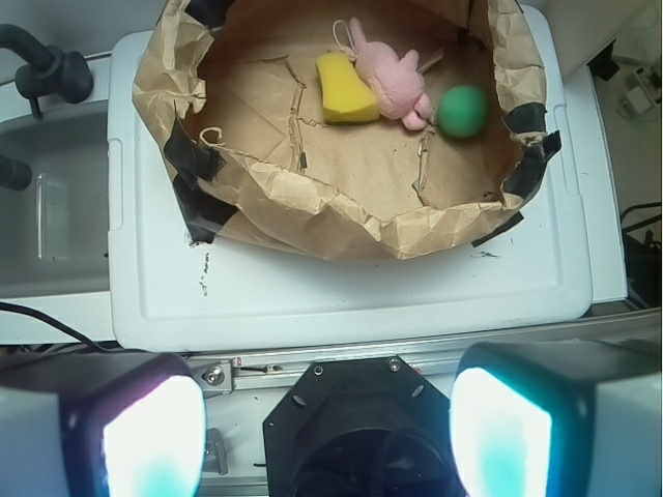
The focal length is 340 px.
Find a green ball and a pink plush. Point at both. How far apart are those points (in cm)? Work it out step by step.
Green ball: pixel (461, 110), depth ≈ 26.1 cm
Pink plush: pixel (391, 78), depth ≈ 26.1 cm
Gap in the image plane ≈ 6.0 cm
Depth gap = 26.1 − 26.1 = 0.0 cm
Straight-line distance = √(gap in the image plane² + depth gap²) = √(6.0² + 0.0²) = 6.0 cm
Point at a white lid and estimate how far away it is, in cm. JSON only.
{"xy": [342, 291], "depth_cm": 28.2}
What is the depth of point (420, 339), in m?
0.278
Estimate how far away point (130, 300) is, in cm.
28.5
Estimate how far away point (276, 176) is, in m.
0.172
